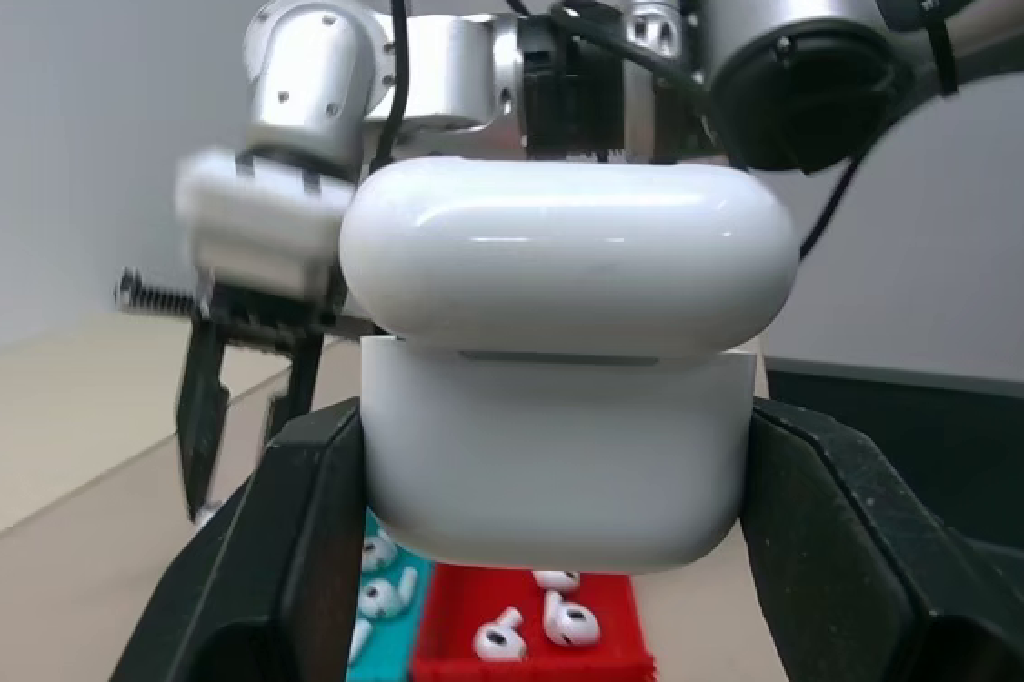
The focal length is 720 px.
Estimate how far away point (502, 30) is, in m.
0.283
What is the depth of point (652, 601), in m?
0.277
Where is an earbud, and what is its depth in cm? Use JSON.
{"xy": [570, 622], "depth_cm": 25.1}
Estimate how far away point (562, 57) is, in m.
0.276
